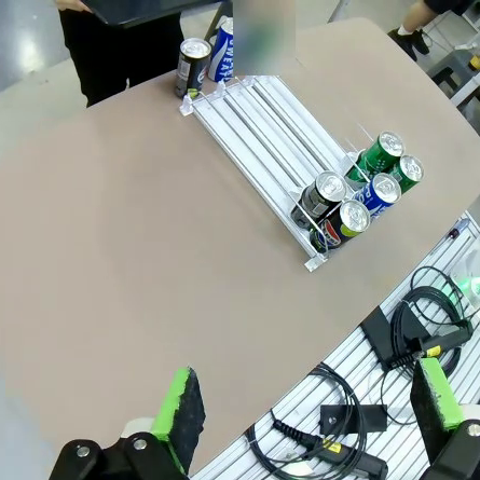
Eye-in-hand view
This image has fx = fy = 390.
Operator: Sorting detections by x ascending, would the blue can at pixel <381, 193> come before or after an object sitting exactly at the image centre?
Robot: after
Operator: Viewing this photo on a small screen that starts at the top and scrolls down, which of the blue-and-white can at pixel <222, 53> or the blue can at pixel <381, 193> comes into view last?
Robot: the blue can
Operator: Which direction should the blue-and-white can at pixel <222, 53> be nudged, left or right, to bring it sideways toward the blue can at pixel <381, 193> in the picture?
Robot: right
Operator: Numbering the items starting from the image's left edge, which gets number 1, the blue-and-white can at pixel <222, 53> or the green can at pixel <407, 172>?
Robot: the blue-and-white can
